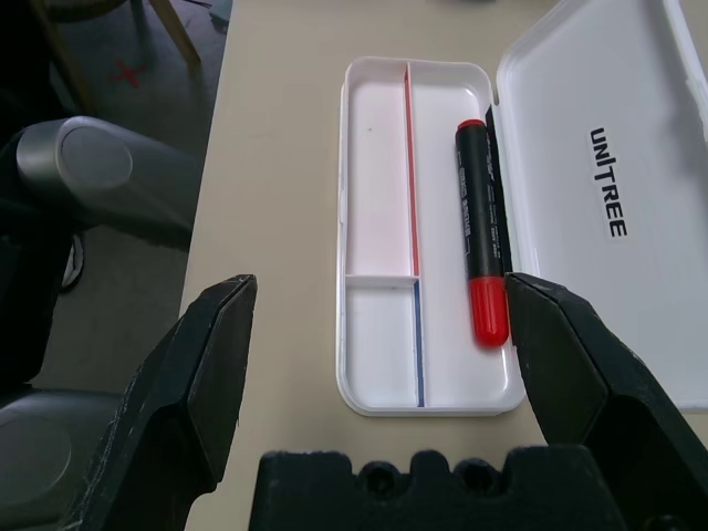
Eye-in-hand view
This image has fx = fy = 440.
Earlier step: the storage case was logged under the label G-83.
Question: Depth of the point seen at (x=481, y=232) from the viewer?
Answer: approximately 219mm

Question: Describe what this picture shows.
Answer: An open white case holding a black and red marker lies on a beige table, with dark gripper jaws in the foreground.

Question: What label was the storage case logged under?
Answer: The storage case was logged under the label G-83.

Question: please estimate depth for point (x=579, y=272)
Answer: approximately 194mm

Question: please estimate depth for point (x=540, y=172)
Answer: approximately 221mm

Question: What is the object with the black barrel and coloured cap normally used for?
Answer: It is normally used for writing or drawing.

